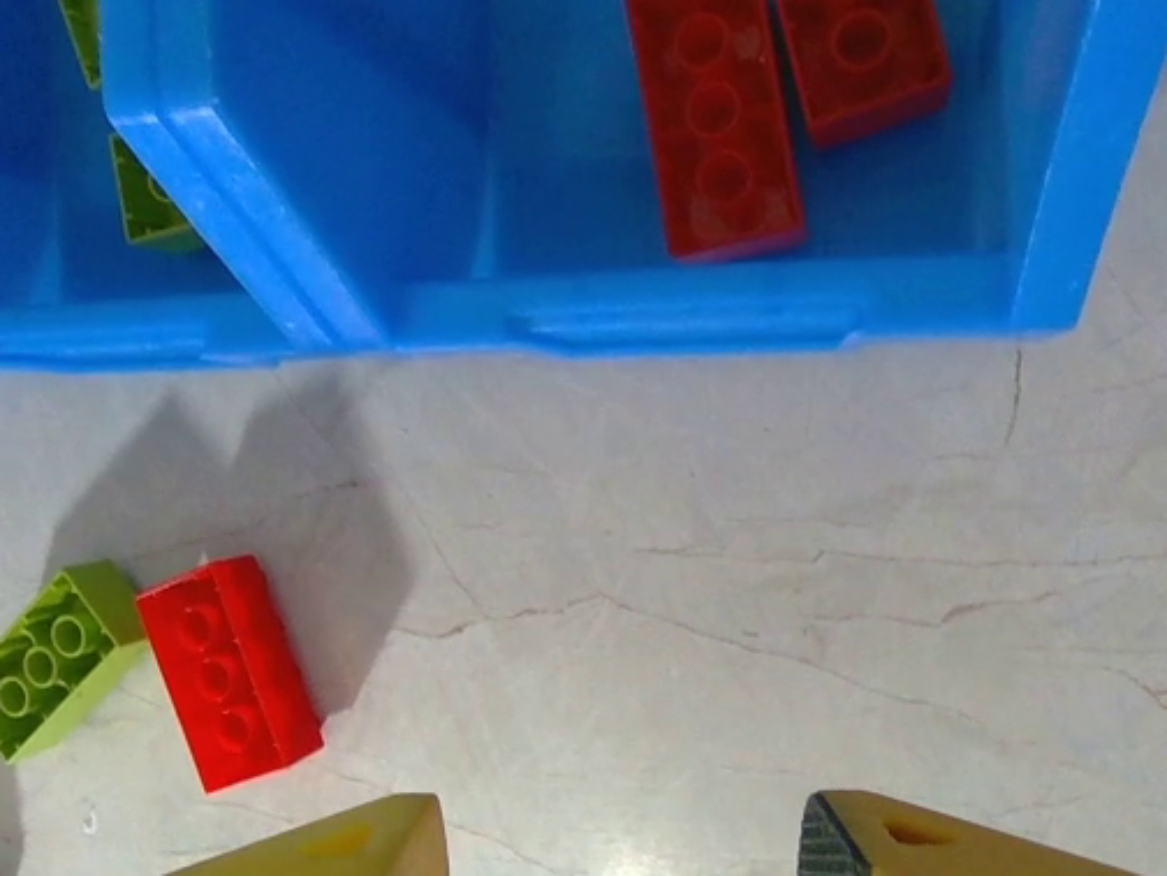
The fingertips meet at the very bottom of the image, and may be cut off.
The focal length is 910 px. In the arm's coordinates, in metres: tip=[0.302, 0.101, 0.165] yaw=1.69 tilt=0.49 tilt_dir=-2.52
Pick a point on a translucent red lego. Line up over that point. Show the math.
Translucent red lego: pixel (700, 22)
Spot straight below the gripper: (767, 612)
Offset right in the picture ≈ -0.011 m
Offset up in the picture ≈ 0.142 m
Picture right, in the arm's axes = (cos(yaw), sin(yaw)) = (cos(1.69), sin(1.69)) = (-0.119, 0.993)
Picture up, in the arm's axes = (-sin(yaw), cos(yaw)) = (-0.993, -0.119)
Move = offset right · picture right + offset up · picture up = -0.011 · (-0.119, 0.993) + 0.142 · (-0.993, -0.119) = (-0.140, -0.028) m
New position = tip + move = (0.302, 0.101) + (-0.140, -0.028) = (0.162, 0.073) m
Distance to move = √((-0.140)² + (-0.028)²) = 0.143 m
Already lined up (within 0.02 m)? 0.143 ≥ 0.02, so no
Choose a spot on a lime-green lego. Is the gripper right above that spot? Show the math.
Lime-green lego: pixel (68, 652)
Spot straight below the gripper: (767, 612)
Offset right in the picture ≈ -0.217 m
Offset up in the picture ≈ -0.017 m
Picture right, in the arm's axes = (cos(yaw), sin(yaw)) = (cos(1.69), sin(1.69)) = (-0.119, 0.993)
Picture up, in the arm's axes = (-sin(yaw), cos(yaw)) = (-0.993, -0.119)
Move = offset right · picture right + offset up · picture up = -0.217 · (-0.119, 0.993) + (-0.017) · (-0.993, -0.119) = (0.043, -0.213) m
New position = tip + move = (0.302, 0.101) + (0.043, -0.213) = (0.345, -0.112) m
Distance to move = √(0.043² + (-0.213)²) = 0.217 m
Lined up (within 0.02 m)? 0.217 ≥ 0.02, so no
